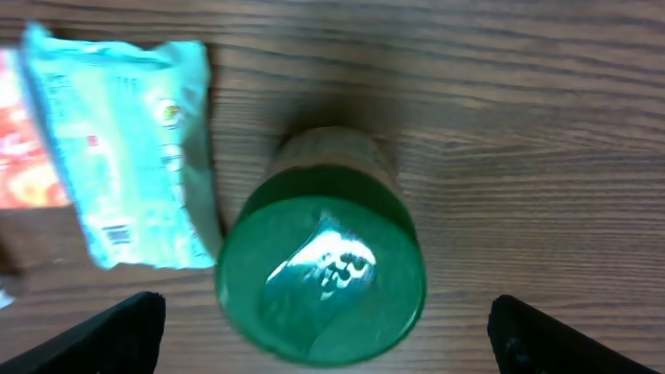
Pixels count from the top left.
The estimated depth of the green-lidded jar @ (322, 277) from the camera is 10 centimeters.
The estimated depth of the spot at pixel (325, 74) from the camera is 16 centimeters.
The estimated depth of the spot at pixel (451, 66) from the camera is 15 centimeters.
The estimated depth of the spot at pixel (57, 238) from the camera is 20 centimeters.
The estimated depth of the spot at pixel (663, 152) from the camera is 17 centimeters.
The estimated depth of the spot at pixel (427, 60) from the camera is 15 centimeters.
